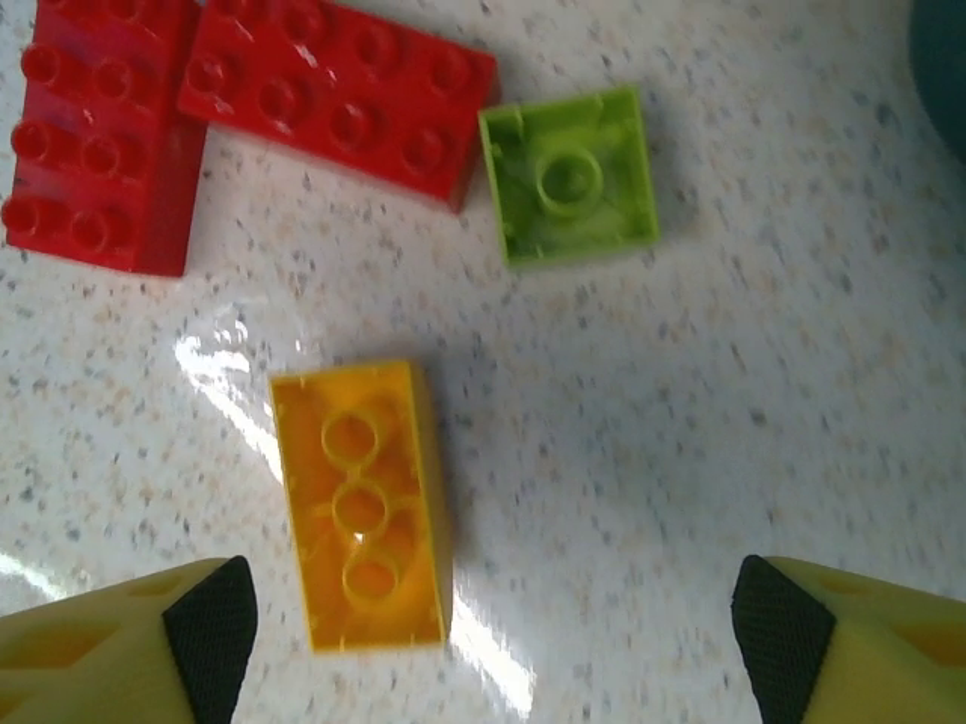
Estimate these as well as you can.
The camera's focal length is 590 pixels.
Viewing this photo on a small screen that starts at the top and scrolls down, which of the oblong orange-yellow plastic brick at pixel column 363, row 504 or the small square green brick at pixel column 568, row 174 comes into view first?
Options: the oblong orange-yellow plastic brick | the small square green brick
the small square green brick
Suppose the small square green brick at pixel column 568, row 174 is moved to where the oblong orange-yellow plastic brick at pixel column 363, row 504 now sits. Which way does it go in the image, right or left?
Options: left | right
left
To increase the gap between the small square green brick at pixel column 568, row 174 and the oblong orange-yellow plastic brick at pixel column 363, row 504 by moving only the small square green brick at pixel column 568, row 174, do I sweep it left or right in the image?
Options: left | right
right
